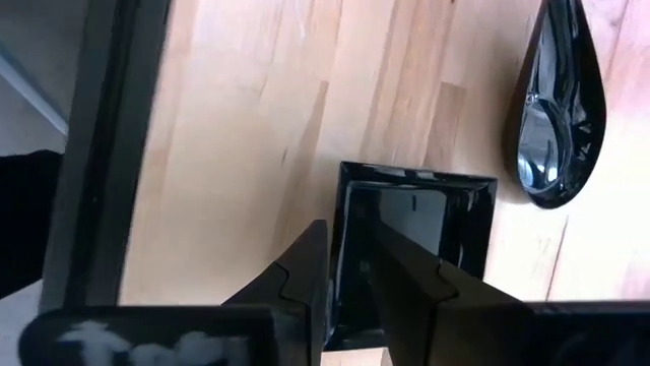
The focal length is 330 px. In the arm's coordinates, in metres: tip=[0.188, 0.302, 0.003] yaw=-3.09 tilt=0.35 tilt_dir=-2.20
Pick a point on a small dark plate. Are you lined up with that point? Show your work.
Small dark plate: at (434, 204)
Going straight down, the gripper lands at: (355, 237)
Error right in the picture: about 0.027 m
Error up in the picture: about 0.011 m
Picture right, in the arm's axes = (cos(yaw), sin(yaw)) = (cos(-3.09), sin(-3.09)) = (-0.999, -0.052)
Picture up, in the arm's axes = (-sin(yaw), cos(yaw)) = (0.052, -0.999)
Move = error right * picture right + error up * picture up = 0.027 * (-0.999, -0.052) + 0.011 * (0.052, -0.999) = (-0.026, -0.012) m
Goal = tip + move = (0.188, 0.302) + (-0.026, -0.012) = (0.162, 0.290) m
Distance to move = sqrt((-0.026)^2 + (-0.012)^2) = 0.029 m
Lined up (within 0.02 m)? 0.029 >= 0.02, so no
